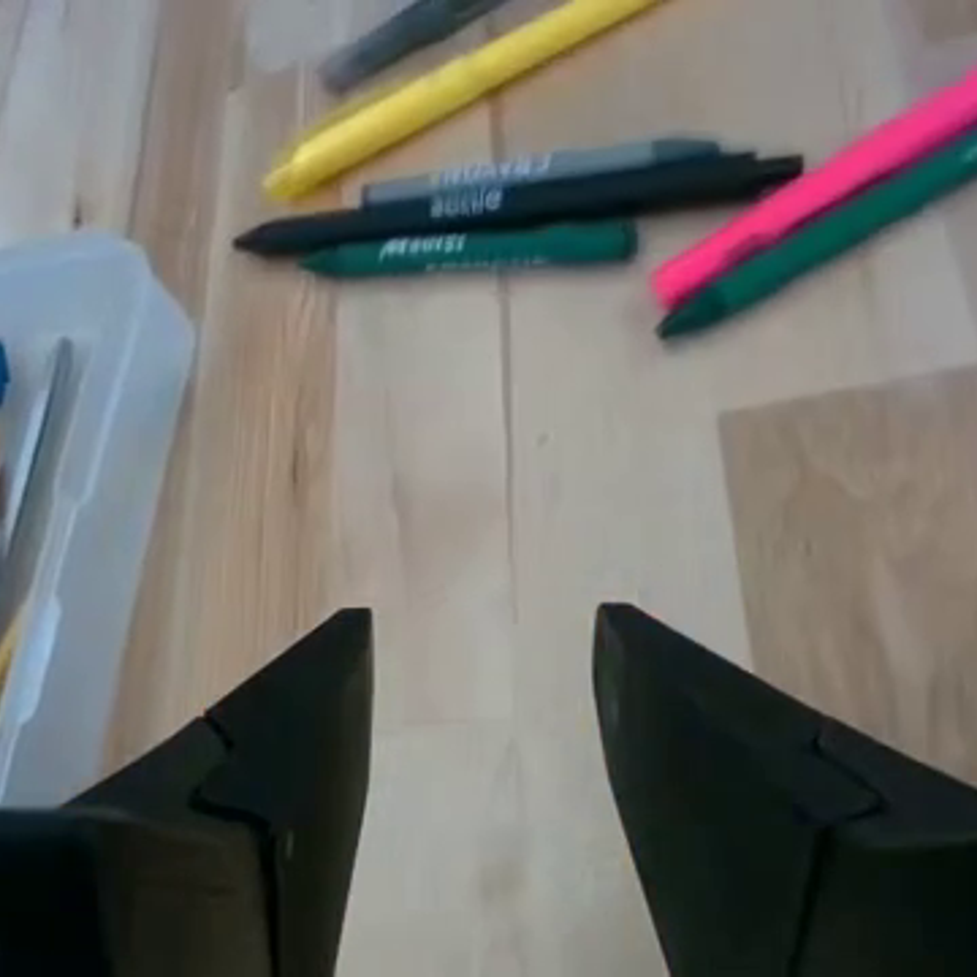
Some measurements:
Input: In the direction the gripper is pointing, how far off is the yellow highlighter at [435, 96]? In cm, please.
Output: 15 cm.
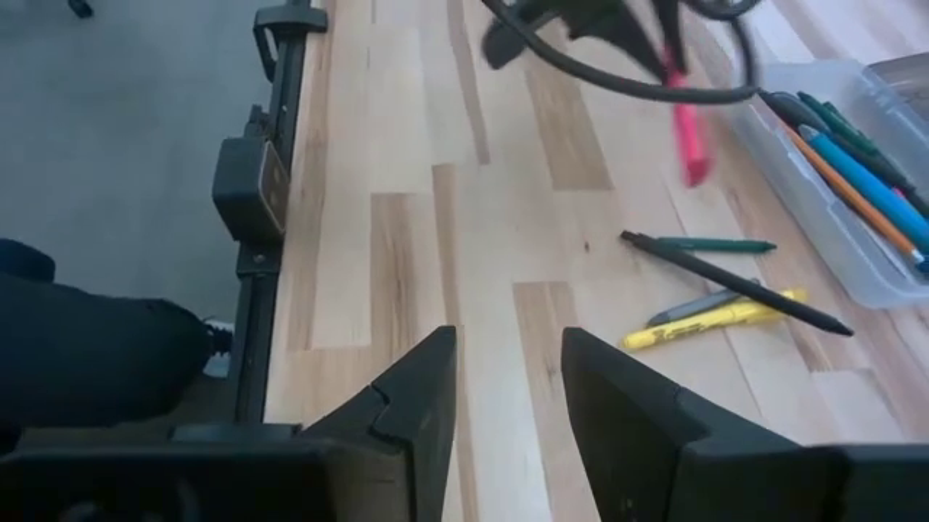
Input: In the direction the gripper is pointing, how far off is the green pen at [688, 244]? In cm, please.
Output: 21 cm.
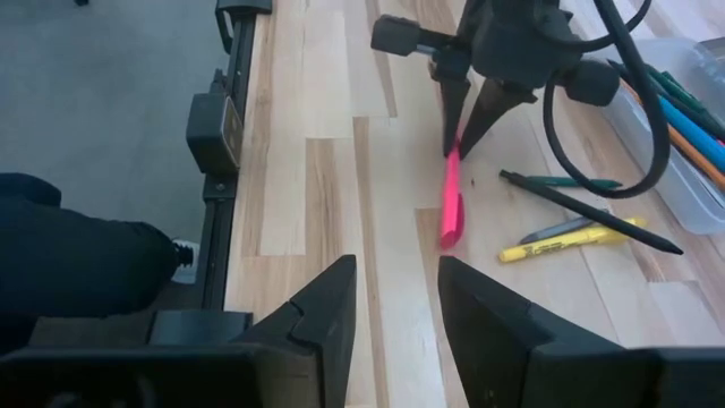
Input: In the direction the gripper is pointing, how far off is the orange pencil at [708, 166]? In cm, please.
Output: 23 cm.
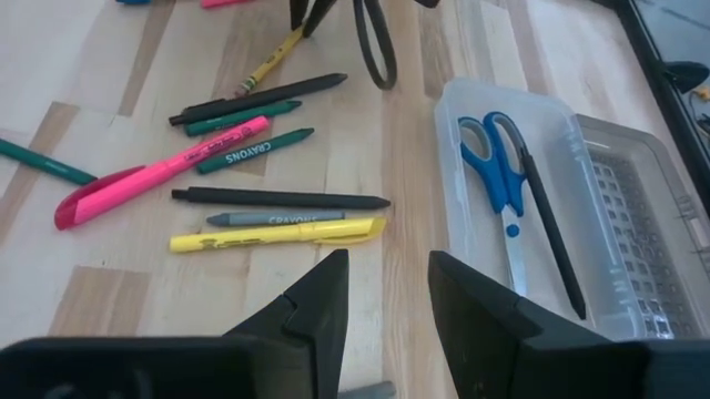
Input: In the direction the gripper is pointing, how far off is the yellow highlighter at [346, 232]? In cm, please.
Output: 12 cm.
